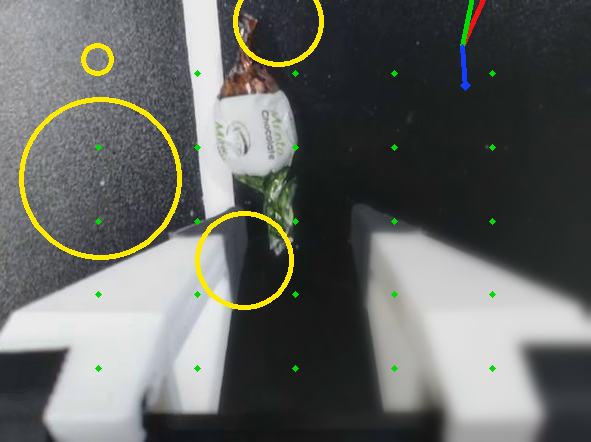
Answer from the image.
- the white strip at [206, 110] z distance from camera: 16.1 cm
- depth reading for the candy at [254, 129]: 15.1 cm
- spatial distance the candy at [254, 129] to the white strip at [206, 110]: 1.8 cm
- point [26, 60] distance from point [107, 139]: 2.9 cm
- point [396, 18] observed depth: 15.6 cm
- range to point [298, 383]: 17.9 cm
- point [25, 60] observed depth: 15.8 cm
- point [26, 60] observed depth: 15.8 cm
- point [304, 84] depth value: 15.9 cm
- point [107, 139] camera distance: 16.3 cm
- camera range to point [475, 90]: 16.0 cm
